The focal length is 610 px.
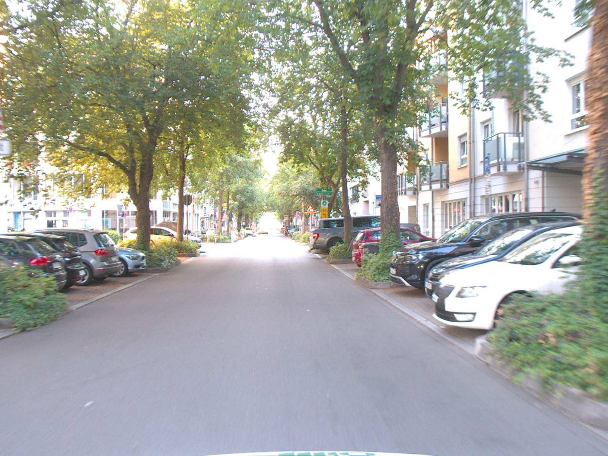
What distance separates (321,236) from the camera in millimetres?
31624

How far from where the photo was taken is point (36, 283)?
11079 millimetres

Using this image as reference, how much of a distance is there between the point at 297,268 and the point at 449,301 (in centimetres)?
1487

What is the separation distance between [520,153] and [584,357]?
17.9m

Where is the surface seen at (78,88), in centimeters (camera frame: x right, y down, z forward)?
(-671, -395, 1809)

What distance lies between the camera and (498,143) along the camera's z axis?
22.4 meters

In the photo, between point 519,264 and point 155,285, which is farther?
point 155,285

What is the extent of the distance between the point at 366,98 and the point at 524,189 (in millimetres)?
9847

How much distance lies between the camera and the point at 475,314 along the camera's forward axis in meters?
8.58

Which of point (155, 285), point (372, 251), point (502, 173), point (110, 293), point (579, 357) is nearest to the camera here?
point (579, 357)

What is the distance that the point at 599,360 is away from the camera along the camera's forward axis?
516cm

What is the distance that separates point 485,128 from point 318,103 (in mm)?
7947

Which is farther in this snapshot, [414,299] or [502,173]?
[502,173]

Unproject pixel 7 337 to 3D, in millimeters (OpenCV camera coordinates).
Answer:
(-4468, 1568, 9196)

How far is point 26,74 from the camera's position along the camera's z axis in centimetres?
1496

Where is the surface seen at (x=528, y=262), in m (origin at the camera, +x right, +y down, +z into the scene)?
(3.19, 0.46, 8.76)

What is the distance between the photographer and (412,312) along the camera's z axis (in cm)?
1135

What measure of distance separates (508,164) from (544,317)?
1646cm

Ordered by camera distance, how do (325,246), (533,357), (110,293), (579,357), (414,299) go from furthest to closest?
(325,246) → (110,293) → (414,299) → (533,357) → (579,357)

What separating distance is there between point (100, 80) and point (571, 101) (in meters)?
14.4

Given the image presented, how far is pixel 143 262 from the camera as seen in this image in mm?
20713

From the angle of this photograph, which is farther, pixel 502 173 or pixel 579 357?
pixel 502 173

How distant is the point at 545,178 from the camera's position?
20734 millimetres
